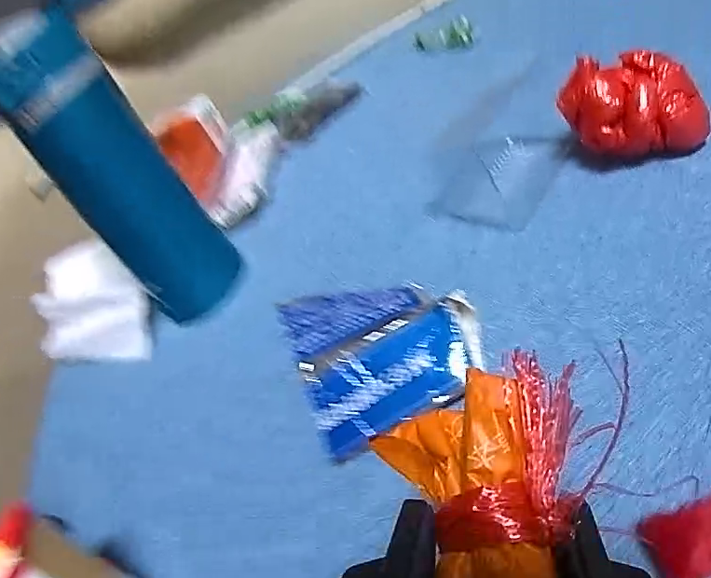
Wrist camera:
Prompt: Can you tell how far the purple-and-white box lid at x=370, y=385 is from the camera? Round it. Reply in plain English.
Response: I can't answer that: there isn't a purple-and-white box lid in the photo.

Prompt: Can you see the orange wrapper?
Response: yes

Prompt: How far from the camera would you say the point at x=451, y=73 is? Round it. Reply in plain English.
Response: The point at x=451, y=73 sits 46 cm from the camera.

